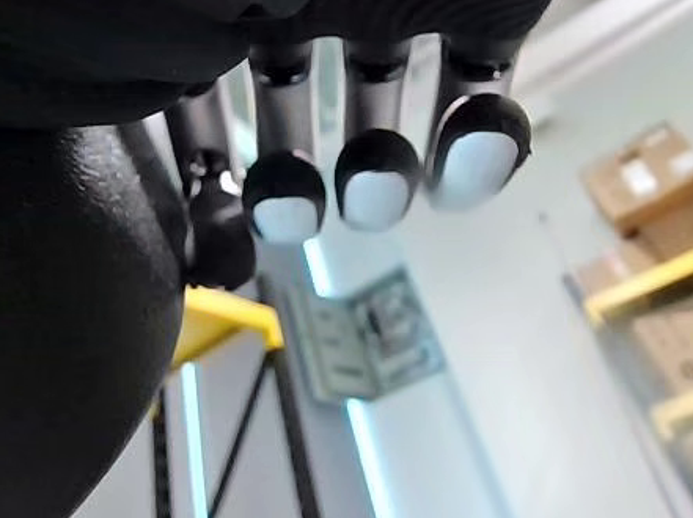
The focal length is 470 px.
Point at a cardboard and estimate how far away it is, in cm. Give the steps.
Location: (656, 175)
Edges: (627, 145), (666, 211)
Apparent size = sqrt((666 - 627)**2 + (211 - 145)**2) = 77 px
Actual size ~ 20.4 cm
Depth = focal length * actual size / apparent size = 470 * 20.4 / 77 = 124.5 cm
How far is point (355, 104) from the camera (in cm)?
11.8
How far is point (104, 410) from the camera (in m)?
0.091
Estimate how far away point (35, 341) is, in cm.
8.4
